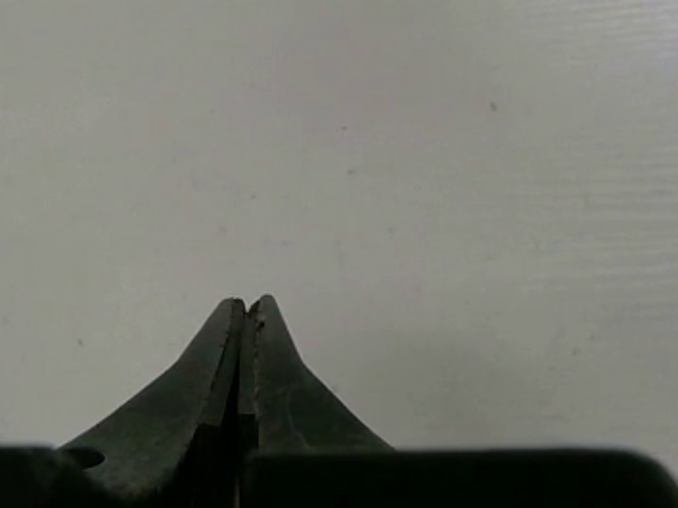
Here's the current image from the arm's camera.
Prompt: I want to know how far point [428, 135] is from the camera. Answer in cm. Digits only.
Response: 28.7

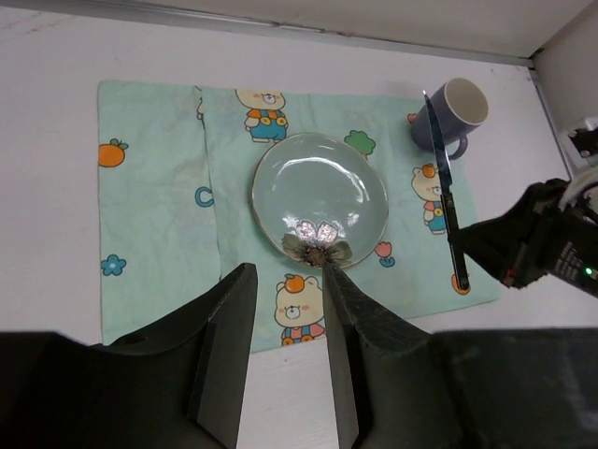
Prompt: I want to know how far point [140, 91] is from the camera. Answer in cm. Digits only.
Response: 47.5

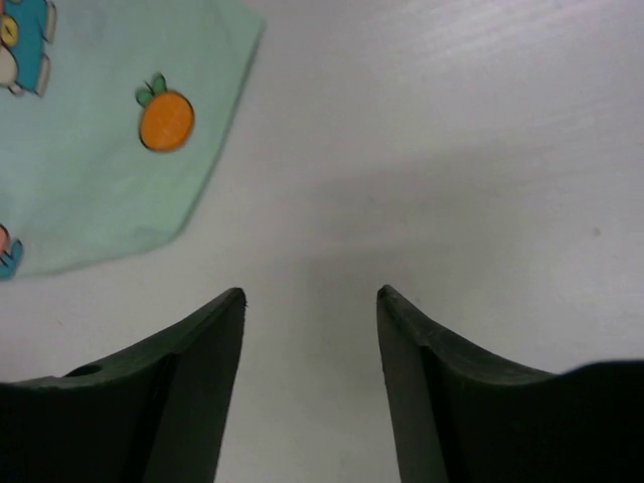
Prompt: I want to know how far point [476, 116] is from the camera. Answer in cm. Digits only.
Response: 17.3

